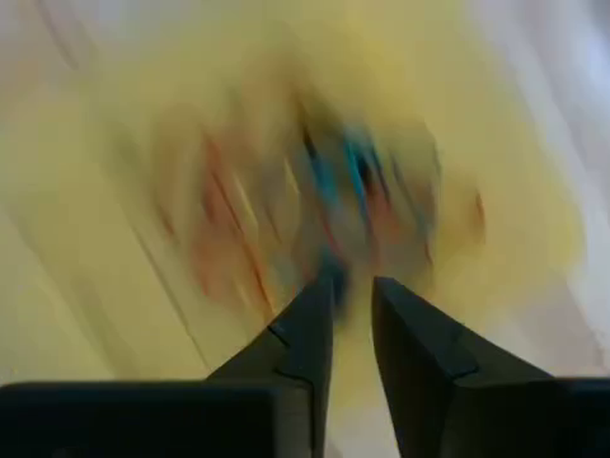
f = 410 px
* **range the spot at (364,155) to the spot at (384,222) (cm):** 4
* **lens-to-spot at (458,61) distance (cm):** 25
* **the spot at (237,38) camera range (cm):** 24
* **direct distance the spot at (458,61)–the spot at (191,71) (cm):** 16
